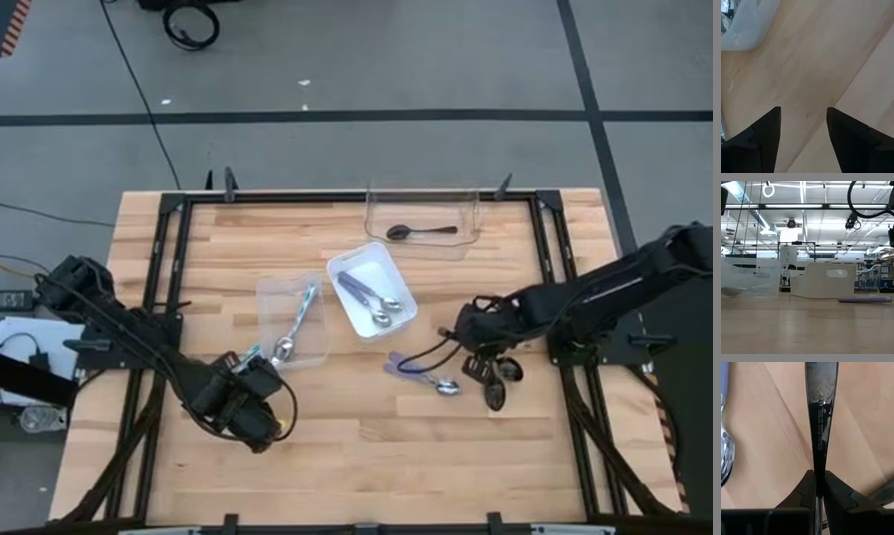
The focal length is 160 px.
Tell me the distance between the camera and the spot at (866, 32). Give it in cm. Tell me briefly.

About 16.2 centimeters.

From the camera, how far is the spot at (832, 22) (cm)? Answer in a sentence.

I'd estimate 15.9 centimeters.

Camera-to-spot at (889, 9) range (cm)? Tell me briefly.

Somewhere near 16.1 centimeters.

